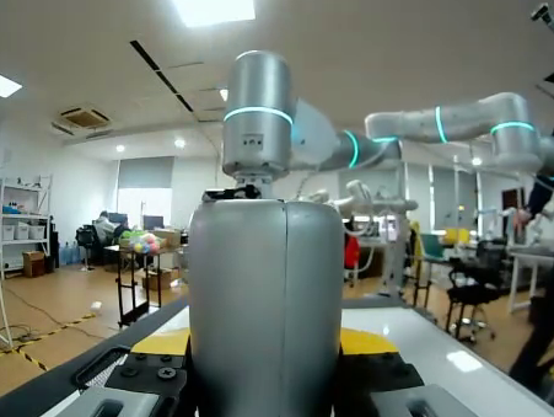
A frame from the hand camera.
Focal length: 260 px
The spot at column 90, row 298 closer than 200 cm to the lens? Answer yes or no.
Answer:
no
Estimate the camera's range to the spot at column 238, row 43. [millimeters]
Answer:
approx. 2053 mm
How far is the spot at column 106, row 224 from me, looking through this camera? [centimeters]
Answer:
approx. 421.0 cm
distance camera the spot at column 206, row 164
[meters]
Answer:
approx. 4.983 m
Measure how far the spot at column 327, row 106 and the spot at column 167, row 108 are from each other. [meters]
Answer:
approx. 2.274 m
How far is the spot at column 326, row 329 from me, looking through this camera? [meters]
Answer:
approx. 0.075 m
